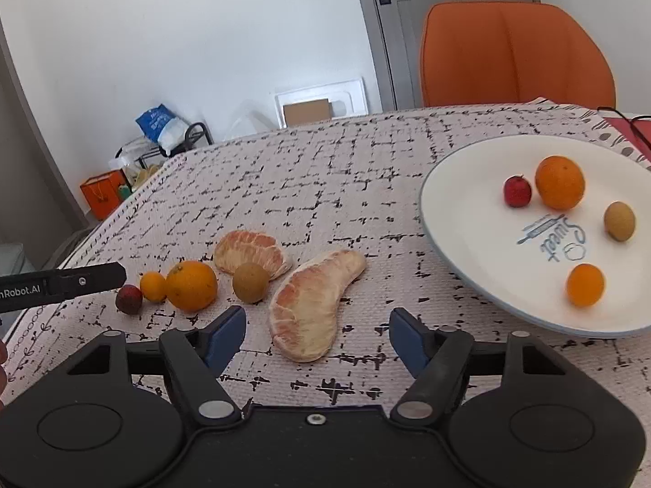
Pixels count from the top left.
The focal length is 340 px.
In terms of actual physical length, which is longer, the small red fruit at pixel [516, 188] or the smaller peeled segment at pixel [302, 309]? -> smaller peeled segment
What horizontal direction, left or right, takes the brownish round fruit at pixel [250, 276] to the white plate at pixel [494, 246] in this picture? -> right
in the photo, does the smaller peeled segment at pixel [302, 309] have to go down or up to get to the small orange fruit at pixel [559, 178]? -> up
